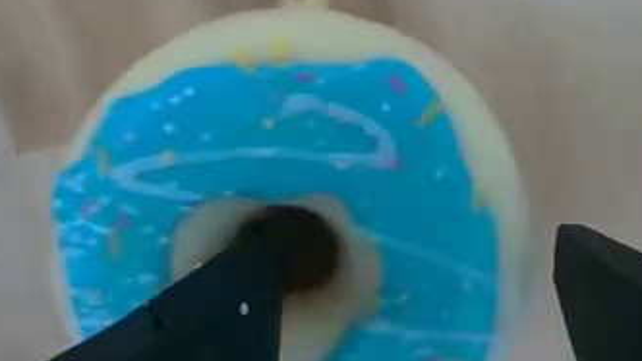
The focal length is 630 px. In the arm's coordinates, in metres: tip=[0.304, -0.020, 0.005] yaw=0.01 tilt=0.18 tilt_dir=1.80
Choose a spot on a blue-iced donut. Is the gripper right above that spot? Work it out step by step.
Blue-iced donut: at (324, 156)
Going straight down, the gripper lands at: (421, 246)
Offset right in the picture ≈ -0.016 m
Offset up in the picture ≈ 0.019 m
Picture right, in the arm's axes = (cos(yaw), sin(yaw)) = (cos(0.01), sin(0.01)) = (1.000, 0.010)
Picture up, in the arm's axes = (-sin(yaw), cos(yaw)) = (-0.010, 1.000)
Move = offset right × picture right + offset up × picture up = -0.016 × (1.000, 0.010) + 0.019 × (-0.010, 1.000) = (-0.016, 0.019) m
New position = tip + move = (0.304, -0.020) + (-0.016, 0.019) = (0.288, -0.001) m
Distance to move = √((-0.016)² + 0.019²) = 0.025 m
Lined up (within 0.02 m)? 0.025 ≥ 0.02, so no
